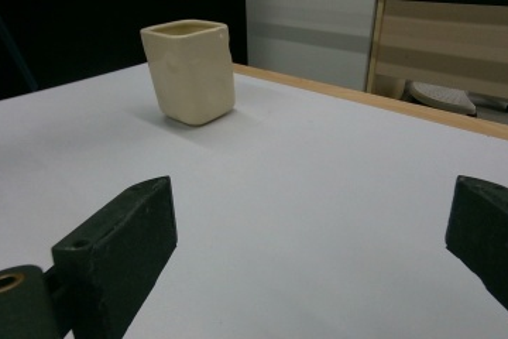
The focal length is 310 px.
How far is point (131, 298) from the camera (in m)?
0.07
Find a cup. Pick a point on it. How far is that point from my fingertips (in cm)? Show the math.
Where the fingertips would meet: pixel (308, 187), depth ≈ 11.2 cm
Cup: pixel (186, 44), depth ≈ 32.0 cm
Ahead = object depth - fingertip depth = 32.0 - 11.2 = 20.8 cm
Right of the fingertips ≈ -11.1 cm
Down from the fingertips ≈ -13.7 cm
Distance = √(ahead² + right² + down²) = √(20.8² + (-11.1)² + (-13.7)²) = 27.3 cm
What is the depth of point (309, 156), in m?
0.32
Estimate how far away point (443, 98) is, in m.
1.72
